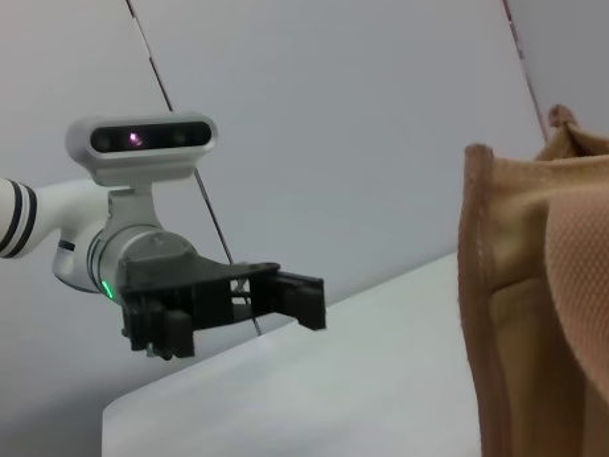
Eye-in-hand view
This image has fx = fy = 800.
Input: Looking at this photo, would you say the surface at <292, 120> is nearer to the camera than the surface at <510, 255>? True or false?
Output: false
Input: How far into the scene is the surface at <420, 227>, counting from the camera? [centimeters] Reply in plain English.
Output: Roughly 94.3 cm.
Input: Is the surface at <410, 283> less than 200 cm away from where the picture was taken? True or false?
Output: true
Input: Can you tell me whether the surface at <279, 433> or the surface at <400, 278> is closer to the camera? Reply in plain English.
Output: The surface at <279, 433>, it seems.
